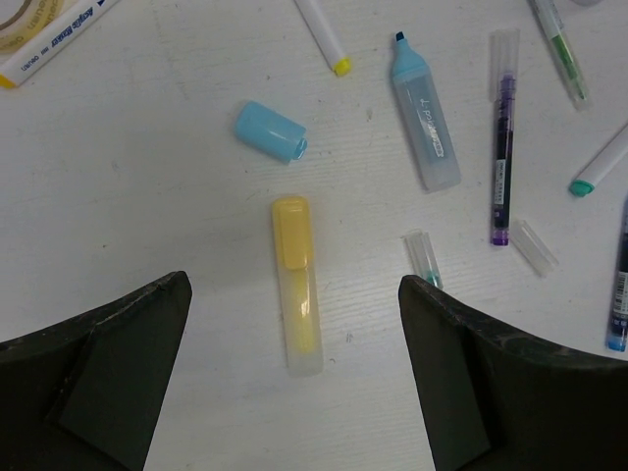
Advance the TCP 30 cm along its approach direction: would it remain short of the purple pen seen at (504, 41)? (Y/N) N.
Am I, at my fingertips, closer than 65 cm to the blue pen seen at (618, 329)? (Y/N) Y.
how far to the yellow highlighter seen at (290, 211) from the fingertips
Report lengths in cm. 9.8 cm.
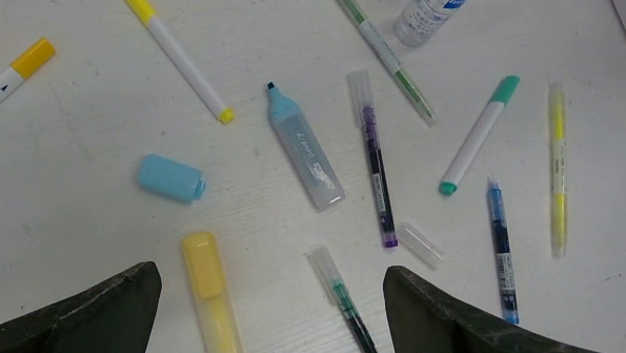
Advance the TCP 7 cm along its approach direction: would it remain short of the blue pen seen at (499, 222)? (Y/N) Y.
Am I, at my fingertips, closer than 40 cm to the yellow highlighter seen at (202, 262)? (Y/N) Y.
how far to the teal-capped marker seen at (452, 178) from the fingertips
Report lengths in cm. 23.8 cm.
